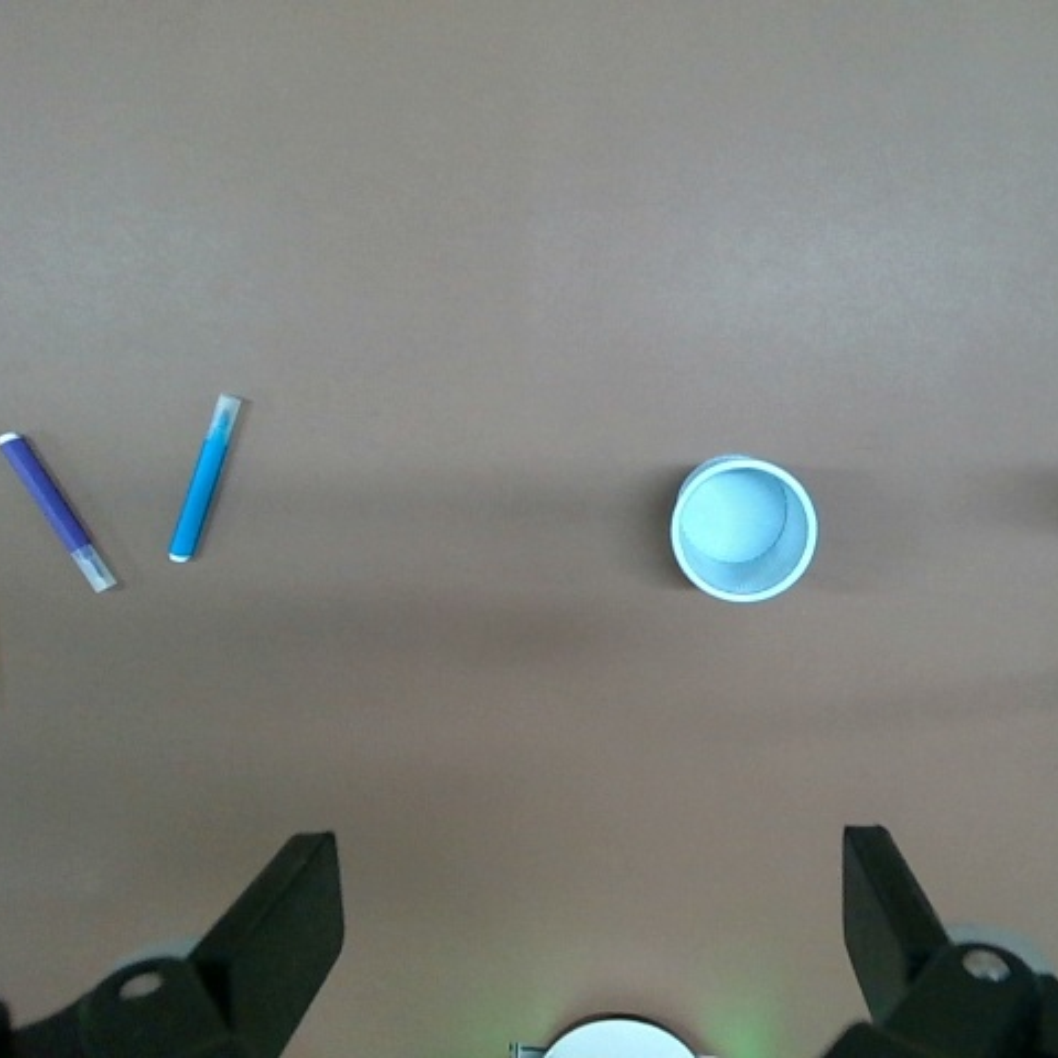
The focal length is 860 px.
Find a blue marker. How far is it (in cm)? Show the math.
Position in the image: (225, 417)
Endpoints: (179, 560), (230, 396)
Size in pixels = sqrt((230 - 179)^2 + (560 - 396)^2) = 172 px
Physical size: about 13.0 cm
Distance = focal length * physical size / size in pixels = 860 * 13.0 / 172 = 65.0 cm
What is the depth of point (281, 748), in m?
0.671
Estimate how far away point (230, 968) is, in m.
0.113
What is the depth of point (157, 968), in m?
0.107
